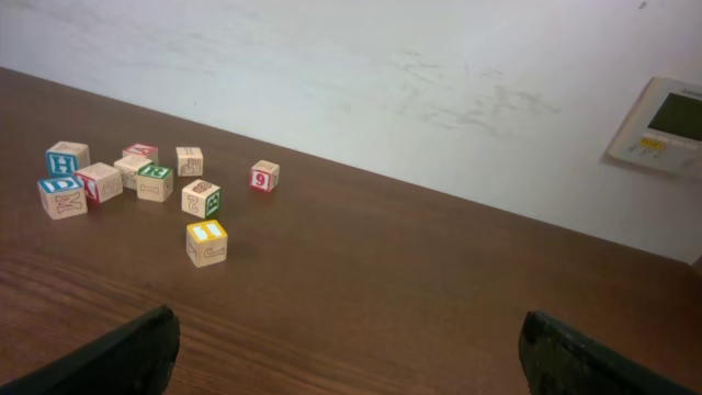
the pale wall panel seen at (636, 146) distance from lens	538 mm
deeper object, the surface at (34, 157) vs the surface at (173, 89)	the surface at (173, 89)
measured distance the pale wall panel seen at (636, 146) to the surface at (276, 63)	576 mm
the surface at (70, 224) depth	349 mm
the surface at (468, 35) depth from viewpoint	516 mm
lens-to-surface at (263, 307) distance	318 mm
